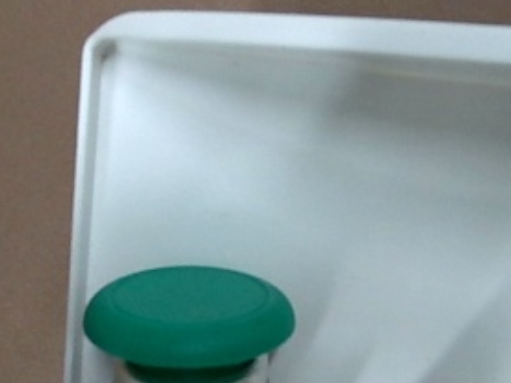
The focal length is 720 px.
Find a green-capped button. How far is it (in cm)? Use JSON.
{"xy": [171, 316], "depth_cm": 12.8}
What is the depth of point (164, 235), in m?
0.161
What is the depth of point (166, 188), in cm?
16.1
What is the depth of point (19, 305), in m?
0.241
